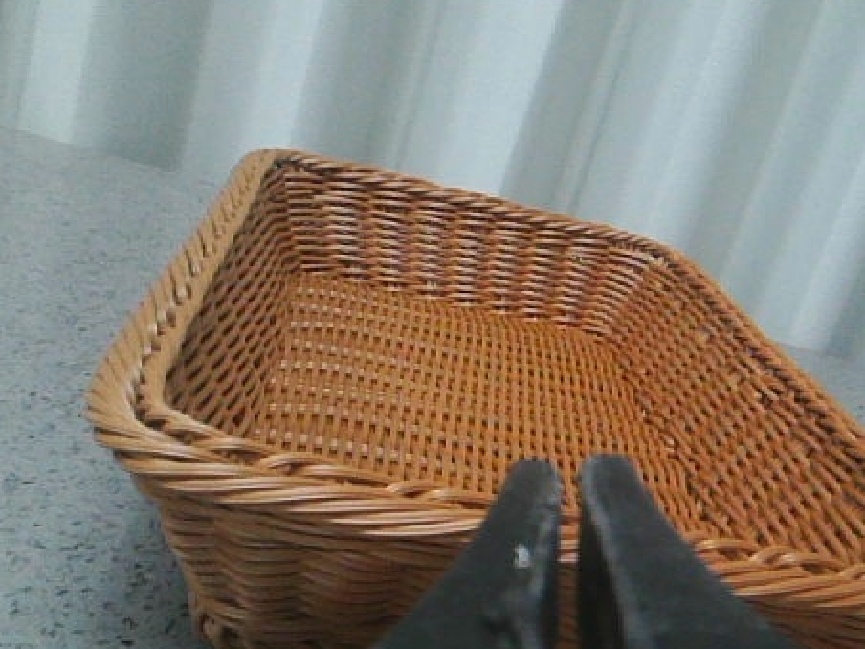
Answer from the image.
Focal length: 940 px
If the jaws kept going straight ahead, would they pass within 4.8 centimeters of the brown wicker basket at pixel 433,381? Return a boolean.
false
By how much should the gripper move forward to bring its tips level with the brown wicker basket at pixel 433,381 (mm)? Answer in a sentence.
The forward offset of the brown wicker basket at pixel 433,381 from the gripper's fingertips along the tool axis is 263 millimeters.
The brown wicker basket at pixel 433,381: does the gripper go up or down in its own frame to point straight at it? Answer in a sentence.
In the tool frame, the vertical direction toward the brown wicker basket at pixel 433,381 is down.
